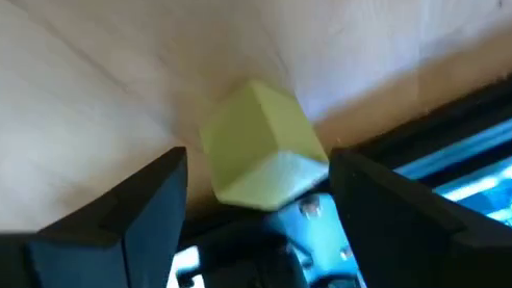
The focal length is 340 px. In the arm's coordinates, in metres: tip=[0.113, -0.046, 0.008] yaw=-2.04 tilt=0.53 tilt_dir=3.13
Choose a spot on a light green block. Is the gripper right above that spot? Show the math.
Light green block: at (261, 144)
Spot straight below the gripper: (258, 166)
Gap right in the picture ≈ 0.000 m
Gap up in the picture ≈ 0.013 m
Picture right, in the arm's axes = (cos(yaw), sin(yaw)) = (cos(-2.04), sin(-2.04)) = (-0.452, -0.892)
Picture up, in the arm's axes = (-sin(yaw), cos(yaw)) = (0.892, -0.452)
Move = gap right × picture right + gap up × picture up = 0.000 × (-0.452, -0.892) + 0.013 × (0.892, -0.452) = (0.012, -0.006) m
Target = tip + move = (0.113, -0.046) + (0.012, -0.006) = (0.125, -0.052) m
Length of the move = √(0.012² + (-0.006)²) = 0.013 m
Lined up (within 0.02 m)? 0.013 < 0.02, so yes
